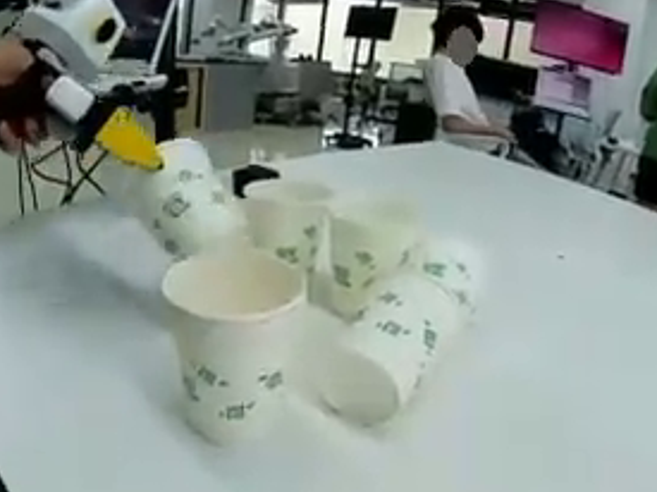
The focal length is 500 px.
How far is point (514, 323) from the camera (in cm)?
43.9
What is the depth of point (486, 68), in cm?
439.3
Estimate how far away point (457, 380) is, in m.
0.352
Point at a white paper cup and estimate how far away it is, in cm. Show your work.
Pixel: (237, 297)
Edge pixels: (228, 252), (259, 433)
Size in pixels = √((259 - 228)² + (433 - 252)²) = 184 px
Actual size ≈ 10.4 cm
Depth = focal length · actual size / size in pixels = 500 · 10.4 / 184 = 28.3 cm
